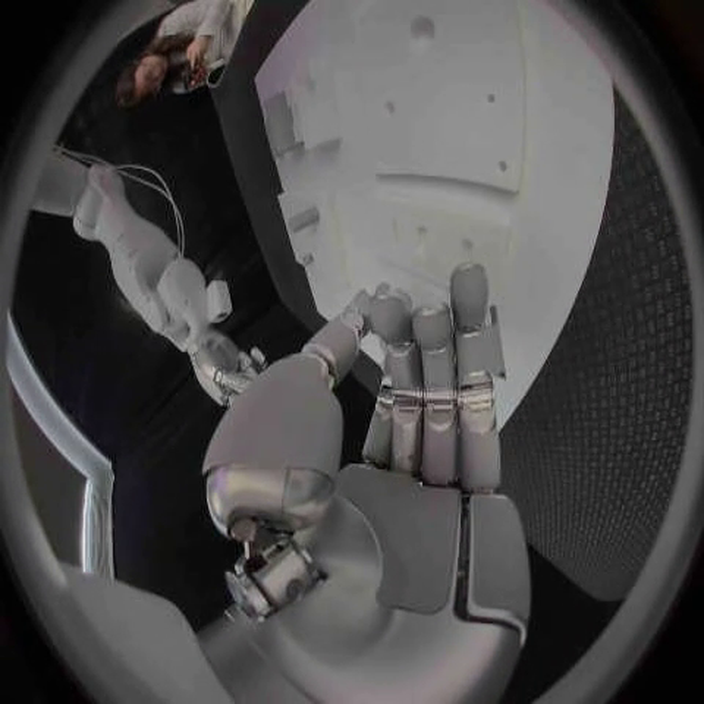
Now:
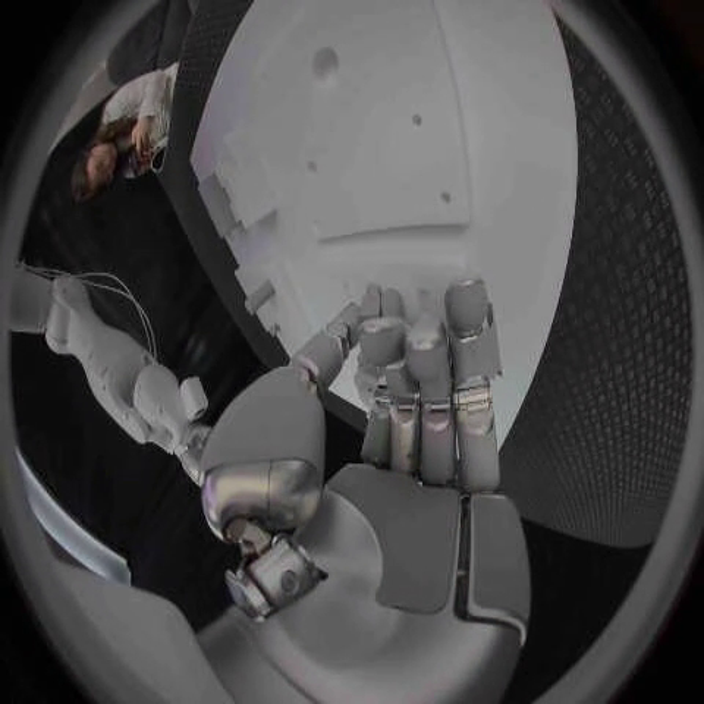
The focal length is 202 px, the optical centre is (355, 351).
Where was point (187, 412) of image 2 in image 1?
[209, 313]
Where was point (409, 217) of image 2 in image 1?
[469, 173]
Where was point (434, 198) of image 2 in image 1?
[493, 164]
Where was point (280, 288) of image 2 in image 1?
[325, 216]
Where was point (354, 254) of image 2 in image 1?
[409, 196]
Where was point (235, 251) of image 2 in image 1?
[283, 175]
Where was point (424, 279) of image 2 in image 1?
[470, 231]
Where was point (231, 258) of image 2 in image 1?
[276, 181]
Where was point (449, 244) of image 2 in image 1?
[497, 207]
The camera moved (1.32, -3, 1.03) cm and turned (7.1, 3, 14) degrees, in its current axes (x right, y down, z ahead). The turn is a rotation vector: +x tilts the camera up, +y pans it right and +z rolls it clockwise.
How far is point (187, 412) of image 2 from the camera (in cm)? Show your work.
In image 1: (209, 313)
Lens distortion: too large to triangulate
Depth by eye ≈ 22.6 cm
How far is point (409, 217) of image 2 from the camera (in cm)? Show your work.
In image 1: (469, 173)
Lens distortion: too large to triangulate
Depth by eye ≈ 9.2 cm
